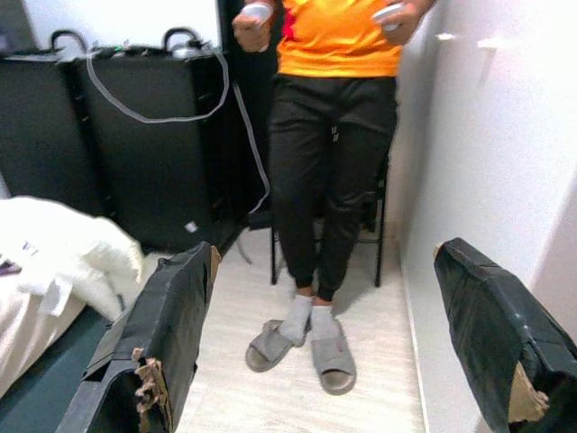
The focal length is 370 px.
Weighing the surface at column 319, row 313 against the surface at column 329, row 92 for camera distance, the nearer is the surface at column 329, row 92.
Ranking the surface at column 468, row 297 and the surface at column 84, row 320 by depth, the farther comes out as the surface at column 84, row 320.
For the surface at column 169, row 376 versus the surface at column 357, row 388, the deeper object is the surface at column 357, row 388.
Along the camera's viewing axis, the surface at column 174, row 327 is 7.2 centimeters out.
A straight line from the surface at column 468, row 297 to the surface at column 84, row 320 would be 105.2 centimeters long.
